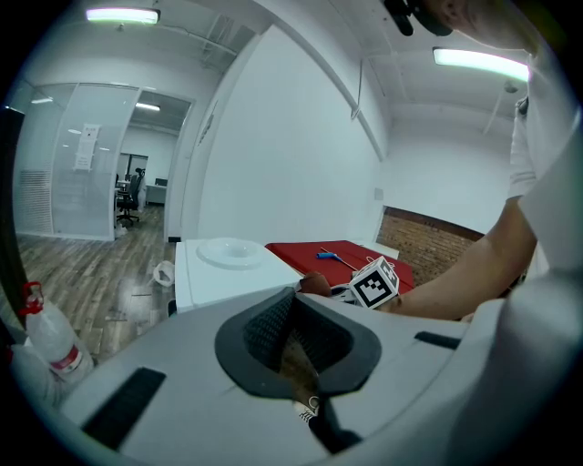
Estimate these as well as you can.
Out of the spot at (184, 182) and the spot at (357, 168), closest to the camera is the spot at (357, 168).
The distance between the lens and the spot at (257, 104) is 51 centimetres.
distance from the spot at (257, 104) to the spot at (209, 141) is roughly 29 centimetres
